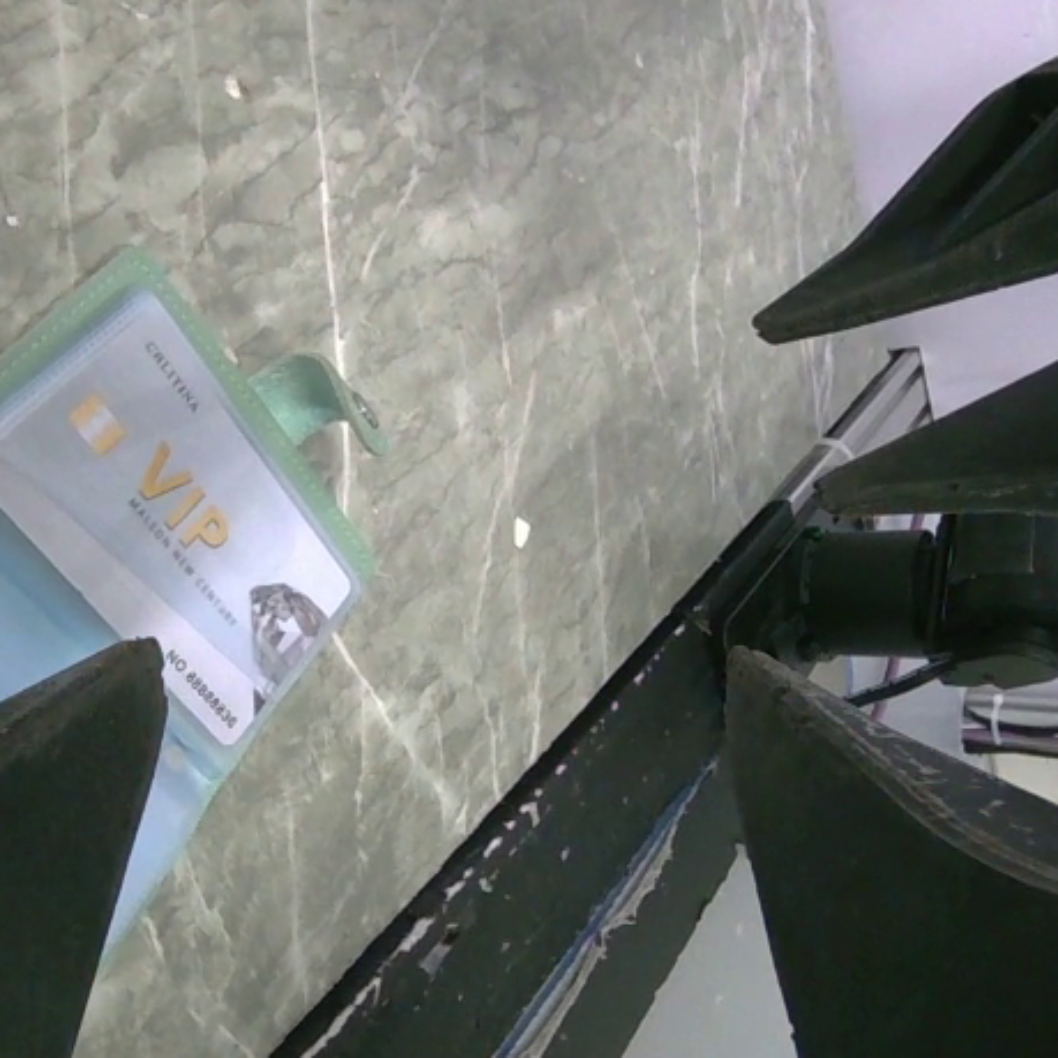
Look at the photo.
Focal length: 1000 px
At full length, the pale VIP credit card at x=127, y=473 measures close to 0.089 m.
